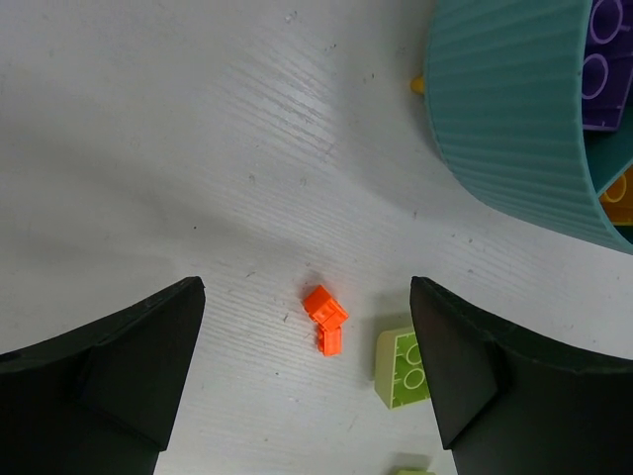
For the round teal plastic dish near (504, 66), the stationary target, which direction must the purple plastic brick near (607, 68) be moved horizontally in the image?
Left.
Determine whether a 0.08 m forward translation of the gripper moves the fingertips beyond the point level with the round teal plastic dish near (504, 66). Return a boolean.
True
In the direction the gripper is pointing, would moving 0.08 m leave the fingertips short of the purple plastic brick near (607, 68)? Return a boolean.
False
